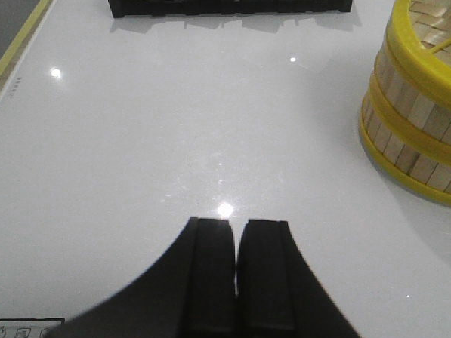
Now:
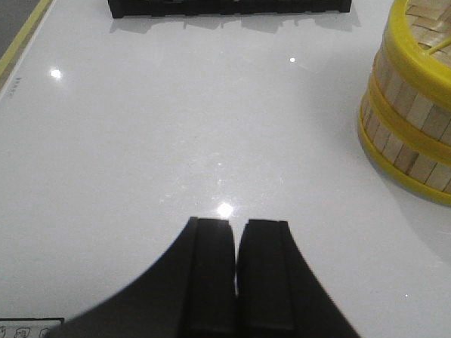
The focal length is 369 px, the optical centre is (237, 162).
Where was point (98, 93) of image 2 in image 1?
[99, 93]
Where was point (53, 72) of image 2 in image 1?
[53, 71]
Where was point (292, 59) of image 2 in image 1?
[293, 59]
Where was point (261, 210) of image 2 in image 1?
[261, 210]
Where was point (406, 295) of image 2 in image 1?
[407, 295]
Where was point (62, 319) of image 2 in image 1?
[62, 319]
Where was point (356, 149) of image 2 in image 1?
[357, 149]
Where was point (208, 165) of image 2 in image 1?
[208, 165]
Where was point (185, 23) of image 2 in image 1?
[185, 23]
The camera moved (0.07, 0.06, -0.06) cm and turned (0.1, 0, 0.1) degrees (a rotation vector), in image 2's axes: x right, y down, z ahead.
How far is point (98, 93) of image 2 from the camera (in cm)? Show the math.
Match in image 1: (99, 93)
Lens distortion: small
Corrected for the turn = (99, 93) rotated by (-0.1, 0, -0.1) degrees = (99, 94)
Parallax in x = 99 - 98 = 1 px, too small to triangulate
Depth: about 51.5 cm
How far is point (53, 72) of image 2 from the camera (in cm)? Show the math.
Match in image 1: (53, 71)
Lens distortion: small
Corrected for the turn = (53, 71) rotated by (-0.1, 0, -0.1) degrees = (53, 72)
Parallax in x = 53 - 53 = 0 px, too small to triangulate
Depth: about 54.9 cm
